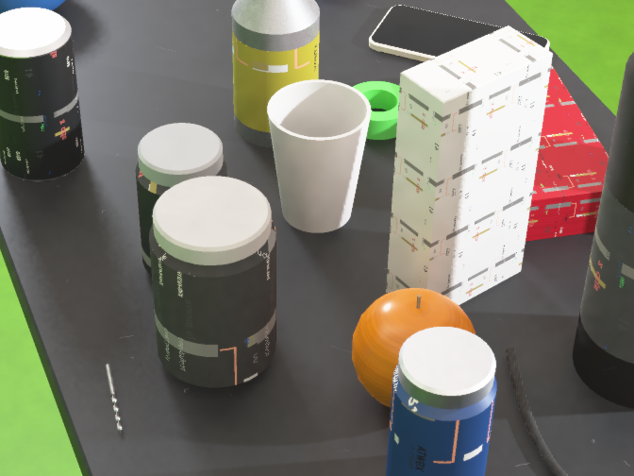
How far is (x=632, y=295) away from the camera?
90.1 centimetres

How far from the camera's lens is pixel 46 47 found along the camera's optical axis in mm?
1055

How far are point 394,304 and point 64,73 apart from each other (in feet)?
1.076

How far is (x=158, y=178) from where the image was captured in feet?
3.204

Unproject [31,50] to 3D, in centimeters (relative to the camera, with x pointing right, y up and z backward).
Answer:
(-20.7, 13.6, -105.1)

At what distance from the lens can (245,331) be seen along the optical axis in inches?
36.73

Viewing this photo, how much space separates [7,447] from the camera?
6.333ft

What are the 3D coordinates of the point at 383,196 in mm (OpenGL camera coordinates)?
(51, 32, -1123)

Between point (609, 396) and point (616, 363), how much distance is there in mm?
31

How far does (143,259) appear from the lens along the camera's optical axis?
104.1 centimetres

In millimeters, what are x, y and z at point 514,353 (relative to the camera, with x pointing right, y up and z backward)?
(134, -78, -987)

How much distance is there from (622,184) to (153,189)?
315 mm

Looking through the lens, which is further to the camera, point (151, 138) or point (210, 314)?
point (151, 138)

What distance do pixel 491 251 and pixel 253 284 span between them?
19.5 centimetres

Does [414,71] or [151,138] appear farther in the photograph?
[151,138]

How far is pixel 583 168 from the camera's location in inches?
42.86

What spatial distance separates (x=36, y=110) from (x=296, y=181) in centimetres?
20.4

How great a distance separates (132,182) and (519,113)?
33.2cm

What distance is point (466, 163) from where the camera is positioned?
94.3cm

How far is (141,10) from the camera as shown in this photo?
132.4 cm
